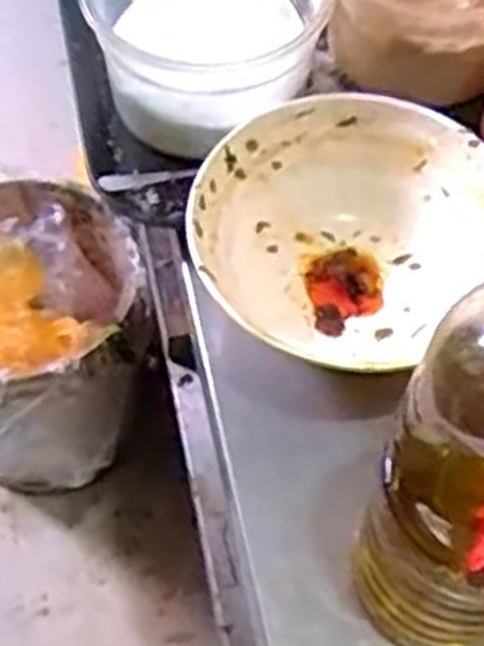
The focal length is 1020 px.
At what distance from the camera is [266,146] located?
711mm

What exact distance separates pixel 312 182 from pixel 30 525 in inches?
36.30

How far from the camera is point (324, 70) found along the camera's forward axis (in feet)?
2.799

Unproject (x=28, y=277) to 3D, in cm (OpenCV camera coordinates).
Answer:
(-28.3, -6.0, 136.5)

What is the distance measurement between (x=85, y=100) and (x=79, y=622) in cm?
83.4

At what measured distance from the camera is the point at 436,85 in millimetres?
786

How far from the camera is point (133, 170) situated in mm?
781

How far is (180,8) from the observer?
827 mm

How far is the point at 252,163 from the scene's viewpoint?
0.710 metres

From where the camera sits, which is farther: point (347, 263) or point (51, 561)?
point (51, 561)

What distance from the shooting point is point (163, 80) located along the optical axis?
75.0 cm

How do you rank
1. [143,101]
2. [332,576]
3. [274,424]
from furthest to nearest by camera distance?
[143,101] → [274,424] → [332,576]

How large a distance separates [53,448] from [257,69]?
655mm

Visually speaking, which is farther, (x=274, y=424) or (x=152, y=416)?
(x=152, y=416)

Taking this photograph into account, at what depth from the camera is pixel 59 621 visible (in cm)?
143.2

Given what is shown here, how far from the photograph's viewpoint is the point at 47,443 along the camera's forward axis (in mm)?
1239

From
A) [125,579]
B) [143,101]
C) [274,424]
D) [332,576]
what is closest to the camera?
[332,576]

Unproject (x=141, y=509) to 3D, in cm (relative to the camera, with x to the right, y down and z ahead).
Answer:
(-14.5, 26.9, 148.1)

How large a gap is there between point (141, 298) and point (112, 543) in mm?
400

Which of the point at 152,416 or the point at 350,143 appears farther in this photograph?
the point at 152,416

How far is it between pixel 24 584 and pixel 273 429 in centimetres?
88.1

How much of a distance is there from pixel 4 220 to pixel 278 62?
0.680m

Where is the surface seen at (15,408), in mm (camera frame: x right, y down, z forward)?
(-266, 100, 1207)
